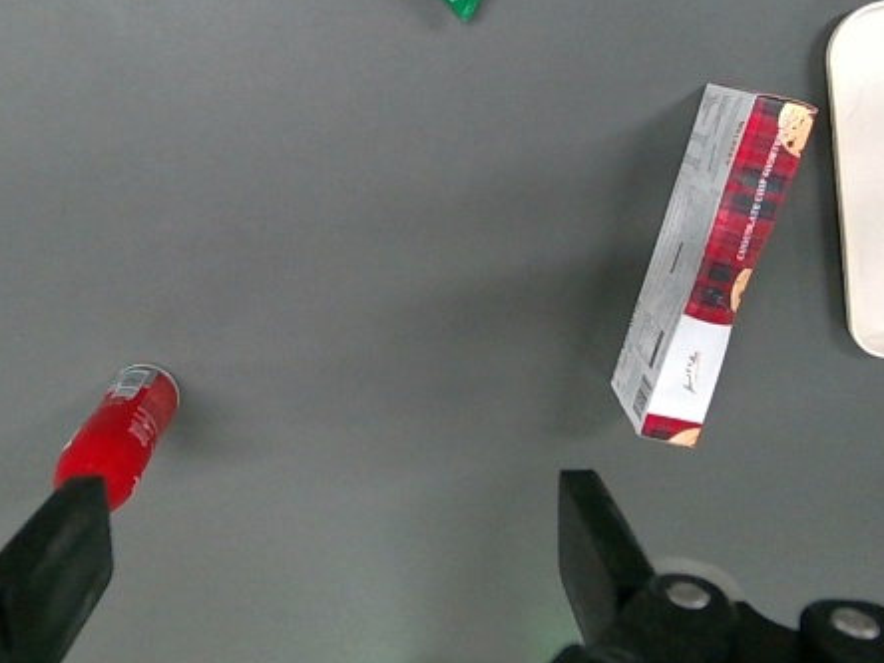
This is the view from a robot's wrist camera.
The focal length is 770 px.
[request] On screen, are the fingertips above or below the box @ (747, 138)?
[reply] Below.
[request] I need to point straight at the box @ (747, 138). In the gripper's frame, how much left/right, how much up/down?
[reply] 23.2 cm right, 5.5 cm up.
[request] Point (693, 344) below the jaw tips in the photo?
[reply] No.
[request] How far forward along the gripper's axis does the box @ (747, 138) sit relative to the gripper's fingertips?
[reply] Approximately 31.1 cm.
